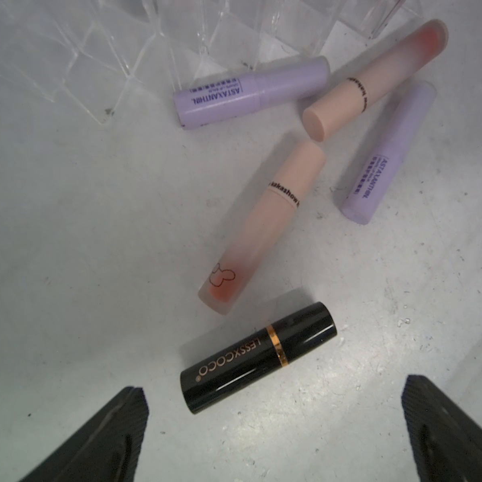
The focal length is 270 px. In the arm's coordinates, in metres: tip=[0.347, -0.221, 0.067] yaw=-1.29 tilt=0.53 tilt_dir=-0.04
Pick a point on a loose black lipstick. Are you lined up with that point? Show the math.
Loose black lipstick: pixel (258, 356)
Spot straight below the gripper: (247, 360)
Gap right in the picture ≈ 0.005 m
Gap up in the picture ≈ 0.002 m
Picture right, in the arm's axes = (cos(yaw), sin(yaw)) = (cos(-1.29), sin(-1.29)) = (0.277, -0.961)
Picture up, in the arm's axes = (-sin(yaw), cos(yaw)) = (0.961, 0.277)
Move = gap right · picture right + gap up · picture up = 0.005 · (0.277, -0.961) + 0.002 · (0.961, 0.277) = (0.003, -0.004) m
Target = tip + move = (0.347, -0.221) + (0.003, -0.004) = (0.350, -0.225) m
Distance to move = √(0.003² + (-0.004)²) = 0.005 m
Lined up (within 0.02 m)? 0.005 < 0.02, so yes
